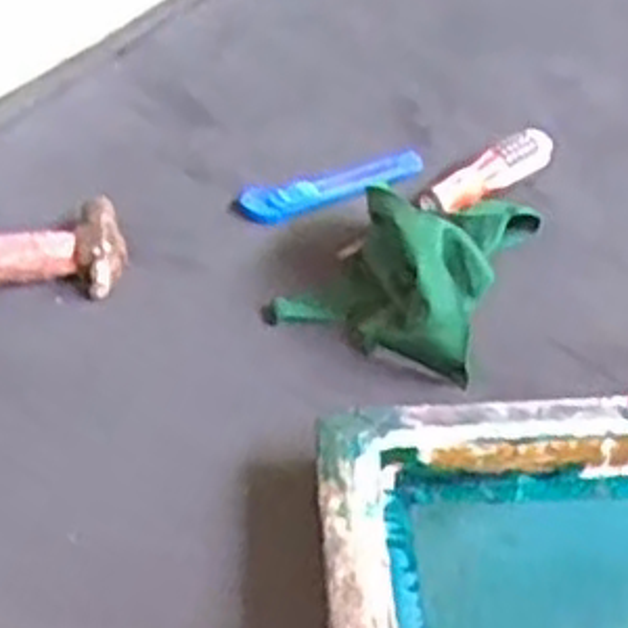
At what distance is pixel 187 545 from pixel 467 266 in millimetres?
252

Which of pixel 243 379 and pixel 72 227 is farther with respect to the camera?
pixel 72 227

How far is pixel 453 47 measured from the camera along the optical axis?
3.250ft

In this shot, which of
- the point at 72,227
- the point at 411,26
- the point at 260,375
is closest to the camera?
the point at 260,375

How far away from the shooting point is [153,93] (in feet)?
3.076

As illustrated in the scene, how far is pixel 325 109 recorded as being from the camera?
3.183 ft

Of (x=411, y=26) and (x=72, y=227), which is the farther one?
(x=411, y=26)

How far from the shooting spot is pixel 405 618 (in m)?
0.614

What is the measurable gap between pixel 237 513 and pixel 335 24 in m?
0.486

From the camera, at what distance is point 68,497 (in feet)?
2.337

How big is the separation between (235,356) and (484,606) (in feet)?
0.776

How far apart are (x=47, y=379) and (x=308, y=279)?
6.97 inches

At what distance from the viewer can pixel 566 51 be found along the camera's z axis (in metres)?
0.966

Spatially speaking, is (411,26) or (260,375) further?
(411,26)

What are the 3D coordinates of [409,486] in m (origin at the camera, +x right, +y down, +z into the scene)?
(0.052, 0.094, 0.670)

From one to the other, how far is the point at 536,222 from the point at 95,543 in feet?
1.163

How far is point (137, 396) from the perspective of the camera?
75.5 cm

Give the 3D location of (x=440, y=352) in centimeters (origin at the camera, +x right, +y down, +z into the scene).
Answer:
(7.4, 2.3, 73.2)

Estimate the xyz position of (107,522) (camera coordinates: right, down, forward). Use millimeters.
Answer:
(-115, 116, 687)

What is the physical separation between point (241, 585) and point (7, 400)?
21.3 cm

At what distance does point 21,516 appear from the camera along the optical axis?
705mm

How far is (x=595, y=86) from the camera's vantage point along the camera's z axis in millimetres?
944

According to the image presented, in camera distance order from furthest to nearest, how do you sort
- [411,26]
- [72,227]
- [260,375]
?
[411,26] > [72,227] > [260,375]
